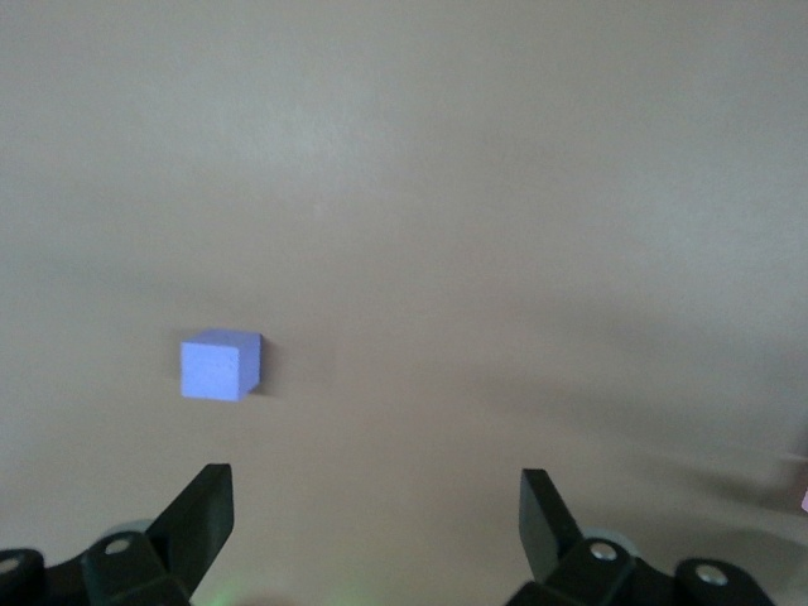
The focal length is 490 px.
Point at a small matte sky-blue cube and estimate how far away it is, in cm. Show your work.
Position in the image: (220, 360)
Edges: (181, 363), (260, 366)
Size in the image = √((260 - 181)² + (366 - 363)²) = 79 px
True size ≈ 8.0 cm
Distance from the camera = focal length · true size / size in the image = 490 · 8.0 / 79 = 49.6 cm
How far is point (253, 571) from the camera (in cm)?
61.6
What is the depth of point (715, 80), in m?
0.460
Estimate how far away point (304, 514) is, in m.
0.593
